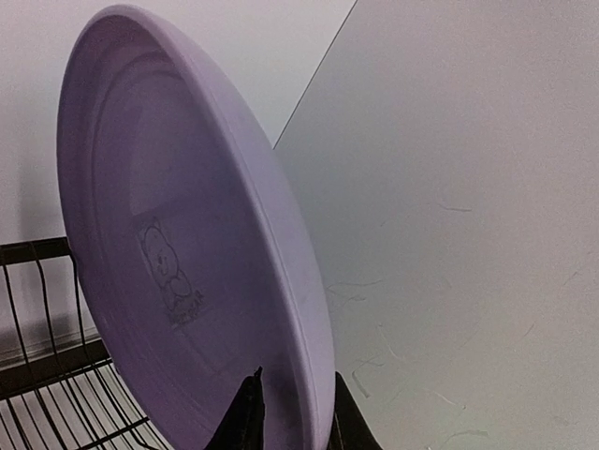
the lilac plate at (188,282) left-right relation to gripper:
Left.
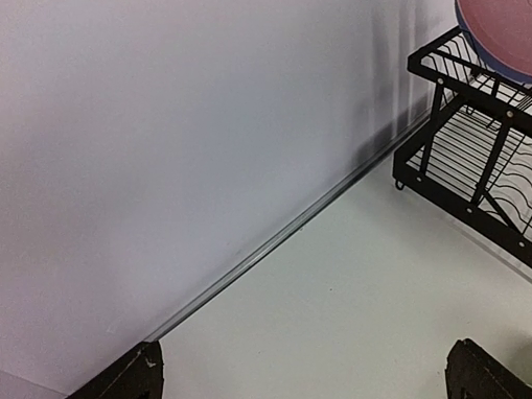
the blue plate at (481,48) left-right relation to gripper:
Right.
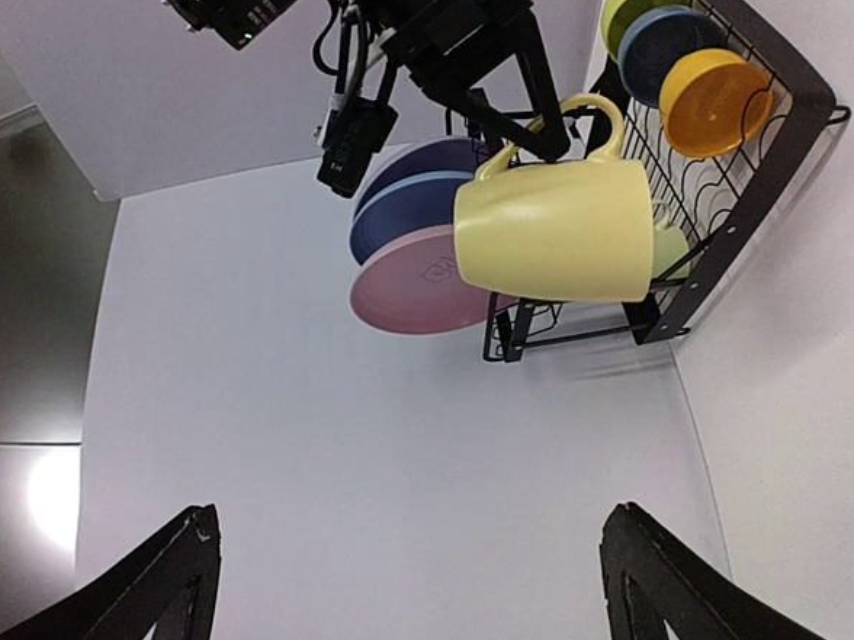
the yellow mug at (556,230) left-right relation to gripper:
Right.
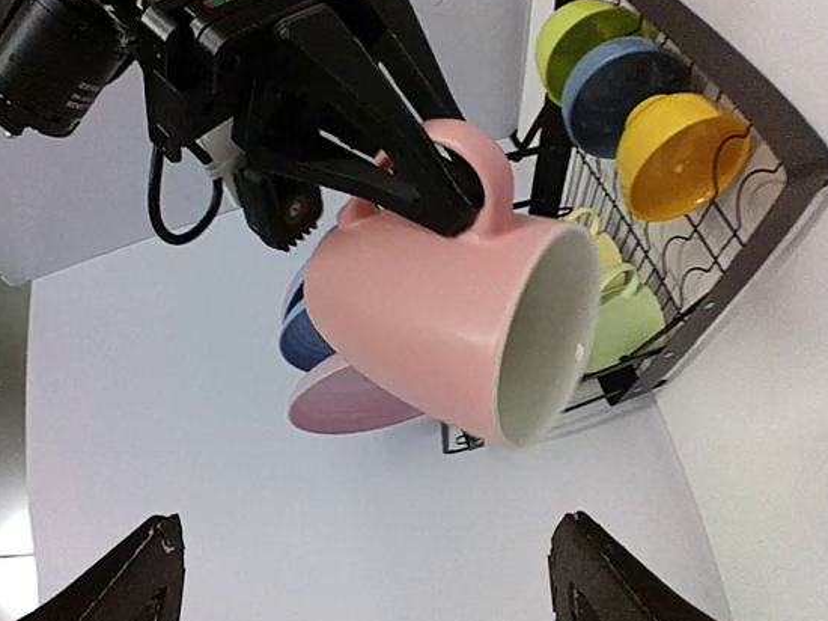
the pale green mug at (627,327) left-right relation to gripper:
Right.
